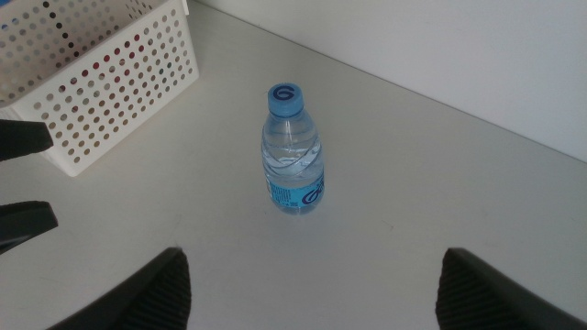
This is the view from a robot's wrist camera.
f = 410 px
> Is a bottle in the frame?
yep
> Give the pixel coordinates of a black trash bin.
black trash bin not found
